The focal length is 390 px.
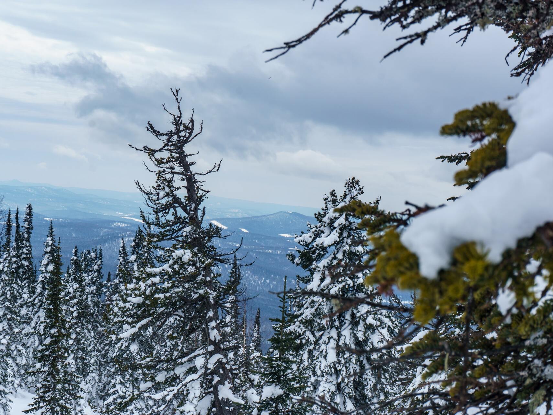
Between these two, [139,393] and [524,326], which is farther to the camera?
[139,393]

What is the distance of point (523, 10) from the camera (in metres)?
2.63

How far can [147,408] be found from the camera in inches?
1125

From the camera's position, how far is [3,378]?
31095mm

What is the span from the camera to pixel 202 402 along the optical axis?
42.8ft

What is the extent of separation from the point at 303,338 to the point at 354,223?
569 cm

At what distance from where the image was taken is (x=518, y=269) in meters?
1.53

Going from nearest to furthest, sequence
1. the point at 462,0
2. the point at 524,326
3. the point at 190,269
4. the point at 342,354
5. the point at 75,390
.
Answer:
the point at 524,326, the point at 462,0, the point at 190,269, the point at 342,354, the point at 75,390

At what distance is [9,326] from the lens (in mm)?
39173

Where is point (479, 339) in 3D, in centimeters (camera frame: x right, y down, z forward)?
(137, 89, 259)

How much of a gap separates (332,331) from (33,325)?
37199mm

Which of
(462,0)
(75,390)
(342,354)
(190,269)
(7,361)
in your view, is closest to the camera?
(462,0)

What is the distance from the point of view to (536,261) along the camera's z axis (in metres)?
2.40

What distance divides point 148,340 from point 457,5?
15635 mm

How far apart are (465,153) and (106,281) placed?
63197mm

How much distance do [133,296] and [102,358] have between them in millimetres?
28821

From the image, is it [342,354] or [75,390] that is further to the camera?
[75,390]

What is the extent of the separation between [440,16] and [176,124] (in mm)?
12483

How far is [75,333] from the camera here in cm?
3736

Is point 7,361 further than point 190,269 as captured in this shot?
Yes

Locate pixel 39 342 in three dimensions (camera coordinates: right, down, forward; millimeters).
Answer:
(-24265, 13845, 40375)

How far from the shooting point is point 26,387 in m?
48.1

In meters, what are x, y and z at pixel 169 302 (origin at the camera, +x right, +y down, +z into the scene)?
(-3.54, 3.16, 12.99)
